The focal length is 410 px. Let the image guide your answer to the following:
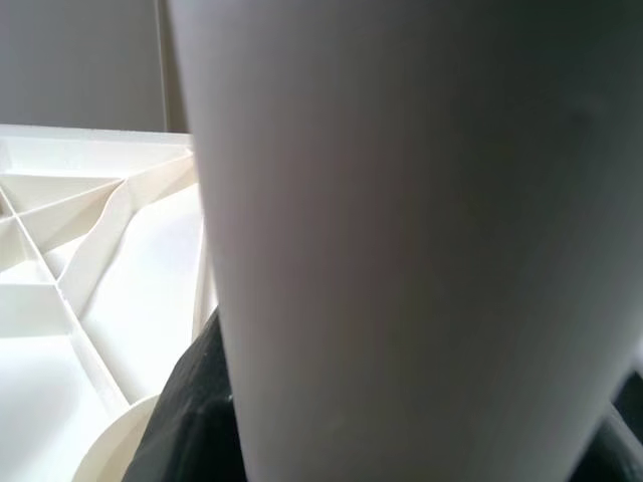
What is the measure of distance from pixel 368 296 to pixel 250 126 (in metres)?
0.026

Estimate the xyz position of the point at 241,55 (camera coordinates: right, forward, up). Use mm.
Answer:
(-9, 48, 21)

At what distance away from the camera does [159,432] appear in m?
0.062

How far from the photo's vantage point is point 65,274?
234 mm

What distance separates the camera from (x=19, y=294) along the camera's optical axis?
0.705 ft

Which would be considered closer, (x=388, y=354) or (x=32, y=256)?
(x=388, y=354)

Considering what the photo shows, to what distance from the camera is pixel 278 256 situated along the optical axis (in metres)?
0.055

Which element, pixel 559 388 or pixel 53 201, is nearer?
pixel 559 388

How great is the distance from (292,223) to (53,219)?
0.969 ft

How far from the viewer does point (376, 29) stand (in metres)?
0.043

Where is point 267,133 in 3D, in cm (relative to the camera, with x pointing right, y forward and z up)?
(-0.7, 4.9, 1.3)

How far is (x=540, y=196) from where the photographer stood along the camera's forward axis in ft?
0.157

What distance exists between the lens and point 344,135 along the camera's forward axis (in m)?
0.047

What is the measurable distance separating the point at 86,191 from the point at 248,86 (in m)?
0.321

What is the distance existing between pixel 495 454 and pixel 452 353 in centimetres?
2.3

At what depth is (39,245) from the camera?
26.0 cm

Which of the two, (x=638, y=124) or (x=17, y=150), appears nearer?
(x=638, y=124)

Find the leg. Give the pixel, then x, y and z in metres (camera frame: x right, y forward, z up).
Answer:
(402, 241), at (0.010, 0.050, -0.001)
